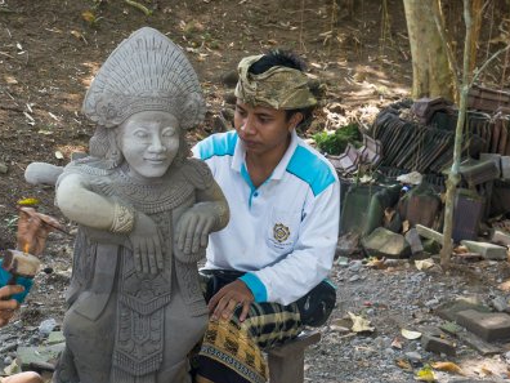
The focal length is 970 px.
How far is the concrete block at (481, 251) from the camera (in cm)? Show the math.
Edge pixels: (460, 245), (508, 253)
True size: about 32.6 cm
Size in the image = sqrt((508 - 460)^2 + (253 - 245)^2) = 49 px
Distance from the camera = focal length * true size / size in the image = 970 * 32.6 / 49 = 645.3 cm
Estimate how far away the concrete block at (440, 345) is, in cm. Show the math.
Edge pixels: (421, 341), (456, 351)
True size: about 19.6 cm
Size in the image = sqrt((456 - 421)^2 + (351 - 341)^2) = 36 px
Distance from the camera = focal length * true size / size in the image = 970 * 19.6 / 36 = 528.1 cm
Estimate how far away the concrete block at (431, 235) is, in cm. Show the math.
Edge pixels: (414, 228), (443, 238)
True size: about 20.6 cm
Size in the image = sqrt((443 - 414)^2 + (238 - 228)^2) = 31 px
Distance from the camera = focal length * true size / size in the image = 970 * 20.6 / 31 = 644.6 cm
